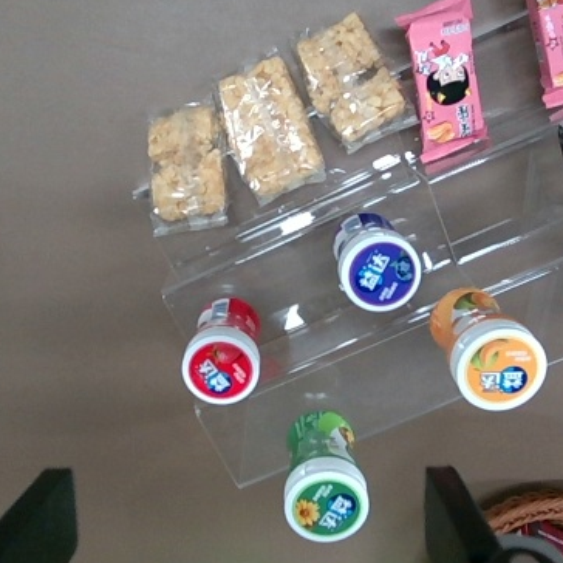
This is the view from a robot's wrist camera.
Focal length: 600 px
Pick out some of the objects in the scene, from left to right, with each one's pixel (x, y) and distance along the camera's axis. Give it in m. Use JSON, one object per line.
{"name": "white round lid", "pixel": [220, 365], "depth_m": 0.422}
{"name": "white round lid", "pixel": [327, 498], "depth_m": 0.384}
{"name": "white round lid", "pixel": [388, 245], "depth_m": 0.400}
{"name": "orange labeled plastic bottle", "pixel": [497, 364], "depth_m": 0.357}

